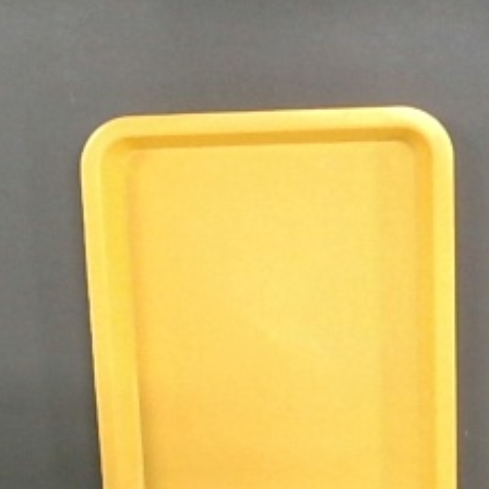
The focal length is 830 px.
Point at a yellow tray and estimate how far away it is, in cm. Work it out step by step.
Position in the image: (271, 249)
Edge pixels: (93, 340), (453, 329)
Size in pixels = sqrt((453 - 93)**2 + (340 - 329)**2) = 360 px
Real size ~ 26.3 cm
Depth = focal length * real size / size in pixels = 830 * 26.3 / 360 = 60.6 cm
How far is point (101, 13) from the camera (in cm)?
60.9
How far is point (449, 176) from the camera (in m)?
0.583
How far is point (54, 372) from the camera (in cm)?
64.8
